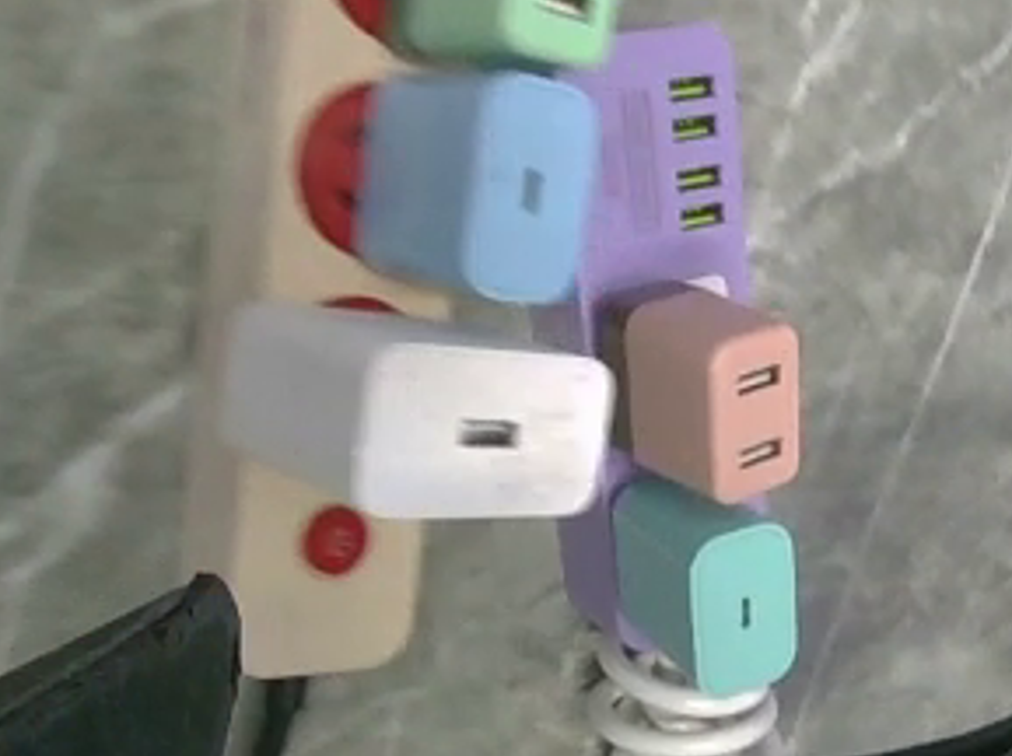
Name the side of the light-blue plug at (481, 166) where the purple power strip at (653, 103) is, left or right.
Right

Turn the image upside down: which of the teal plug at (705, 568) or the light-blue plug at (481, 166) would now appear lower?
The light-blue plug

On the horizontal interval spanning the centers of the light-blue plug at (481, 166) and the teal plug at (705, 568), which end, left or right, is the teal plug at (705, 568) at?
Right

